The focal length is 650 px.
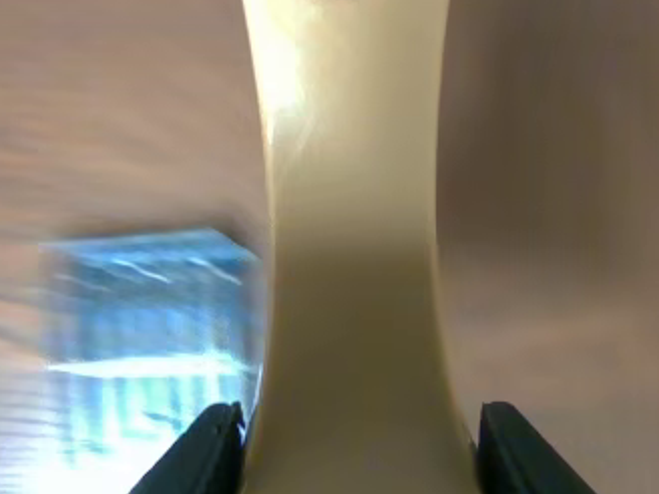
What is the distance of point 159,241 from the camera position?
0.829 feet

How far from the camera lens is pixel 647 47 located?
0.240 m

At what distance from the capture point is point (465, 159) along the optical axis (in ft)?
0.807

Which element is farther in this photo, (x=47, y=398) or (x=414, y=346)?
(x=47, y=398)

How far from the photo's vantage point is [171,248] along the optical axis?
0.253m

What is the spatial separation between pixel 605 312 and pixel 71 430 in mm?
212

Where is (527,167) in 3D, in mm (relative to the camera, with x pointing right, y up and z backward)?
(76, 30, -245)

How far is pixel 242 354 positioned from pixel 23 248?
94 millimetres

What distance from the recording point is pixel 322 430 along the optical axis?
8.1 cm

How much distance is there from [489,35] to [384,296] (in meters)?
0.192

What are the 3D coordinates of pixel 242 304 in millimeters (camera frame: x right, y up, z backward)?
(-33, -22, -253)

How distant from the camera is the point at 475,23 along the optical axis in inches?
9.52

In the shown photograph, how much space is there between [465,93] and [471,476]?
0.189m

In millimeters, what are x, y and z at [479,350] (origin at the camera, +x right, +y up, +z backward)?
(58, -40, -252)

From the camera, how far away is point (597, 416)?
9.93 inches

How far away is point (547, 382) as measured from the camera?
0.826 ft

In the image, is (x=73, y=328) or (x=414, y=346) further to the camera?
(x=73, y=328)

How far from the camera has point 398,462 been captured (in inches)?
3.17

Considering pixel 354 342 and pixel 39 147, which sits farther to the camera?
pixel 39 147

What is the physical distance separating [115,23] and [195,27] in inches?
1.21

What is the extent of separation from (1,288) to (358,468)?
0.718 feet
